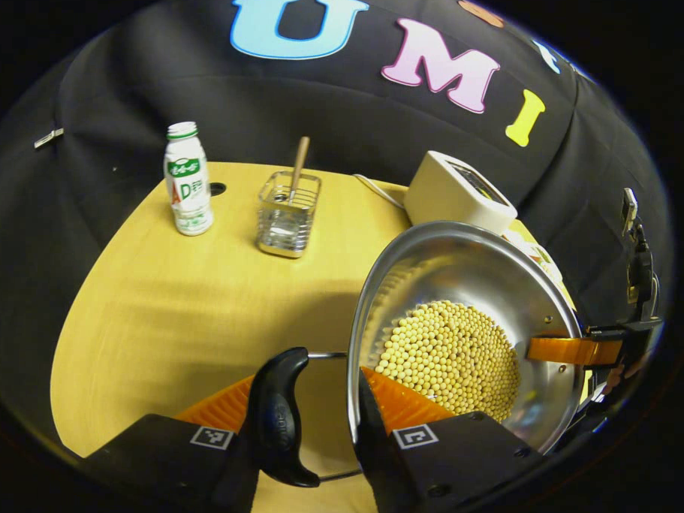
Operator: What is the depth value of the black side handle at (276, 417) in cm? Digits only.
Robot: 8
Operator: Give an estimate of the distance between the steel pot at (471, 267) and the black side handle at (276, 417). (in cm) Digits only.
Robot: 23
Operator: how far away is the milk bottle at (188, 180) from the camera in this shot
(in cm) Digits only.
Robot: 27
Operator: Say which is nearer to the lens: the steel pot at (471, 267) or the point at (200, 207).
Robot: steel pot at (471, 267)
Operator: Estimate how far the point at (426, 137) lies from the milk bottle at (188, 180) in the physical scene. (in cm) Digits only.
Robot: 67
